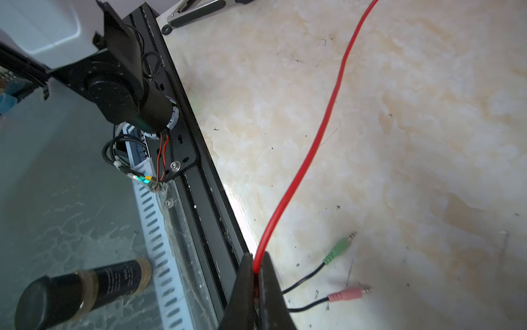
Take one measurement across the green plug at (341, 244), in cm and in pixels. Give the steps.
Actual size ~ 4.8 cm
Endpoints: (324, 263), (355, 231)
Size in pixels = sqrt((355 - 324)**2 + (263 - 231)**2) = 45 px
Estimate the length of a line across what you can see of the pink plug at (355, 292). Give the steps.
Actual size ~ 4.4 cm
Endpoints: (328, 297), (371, 290)
Size in pixels = sqrt((371 - 328)**2 + (297 - 290)**2) = 44 px
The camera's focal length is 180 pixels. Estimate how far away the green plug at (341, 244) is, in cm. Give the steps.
Distance = focal length * actual size / size in pixels = 180 * 4.8 / 45 = 19.2 cm
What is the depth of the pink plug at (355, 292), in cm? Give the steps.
Distance = focal length * actual size / size in pixels = 180 * 4.4 / 44 = 18.0 cm
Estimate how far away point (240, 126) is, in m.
0.280
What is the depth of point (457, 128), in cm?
20.8
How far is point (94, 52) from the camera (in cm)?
16.0
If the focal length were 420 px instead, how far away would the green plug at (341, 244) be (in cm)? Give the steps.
Distance = focal length * actual size / size in pixels = 420 * 4.8 / 45 = 44.8 cm
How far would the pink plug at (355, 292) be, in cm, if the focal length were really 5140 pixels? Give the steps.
Distance = focal length * actual size / size in pixels = 5140 * 4.4 / 44 = 514.0 cm
